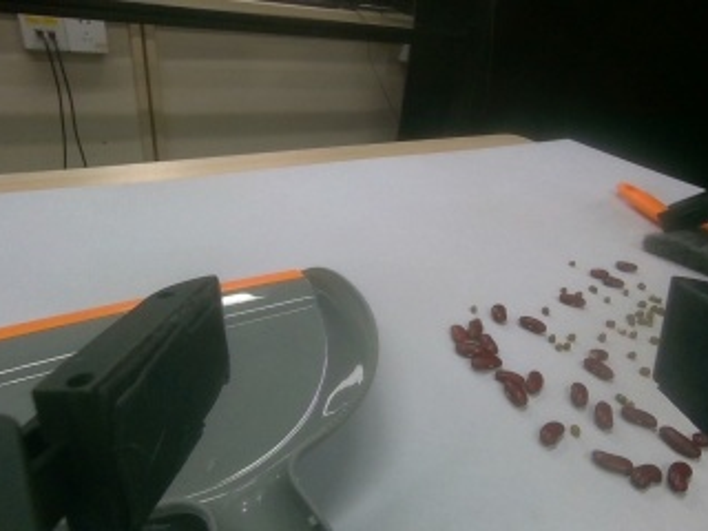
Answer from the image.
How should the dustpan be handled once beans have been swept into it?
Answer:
Keep it level and move it gently so the beans don't roll out.
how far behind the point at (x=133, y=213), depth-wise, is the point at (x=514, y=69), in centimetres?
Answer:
Close to 103.5 centimetres.
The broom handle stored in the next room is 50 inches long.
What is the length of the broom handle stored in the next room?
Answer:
50 inches
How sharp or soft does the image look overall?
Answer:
Slightly soft and grainy
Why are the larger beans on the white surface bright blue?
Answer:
They aren't blue; the larger beans are dark red.
